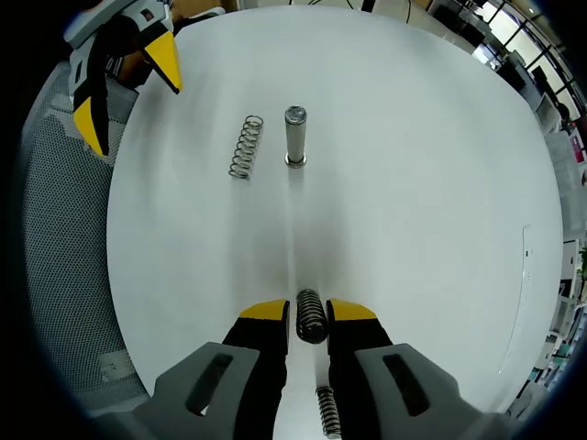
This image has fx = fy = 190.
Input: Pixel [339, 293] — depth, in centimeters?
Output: 13.3
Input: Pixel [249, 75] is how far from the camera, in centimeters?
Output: 16.2
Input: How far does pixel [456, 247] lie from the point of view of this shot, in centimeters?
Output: 14.1
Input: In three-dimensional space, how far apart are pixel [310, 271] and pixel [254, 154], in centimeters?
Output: 10.0
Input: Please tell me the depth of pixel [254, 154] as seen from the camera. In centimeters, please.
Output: 14.7
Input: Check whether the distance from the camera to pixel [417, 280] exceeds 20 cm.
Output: no
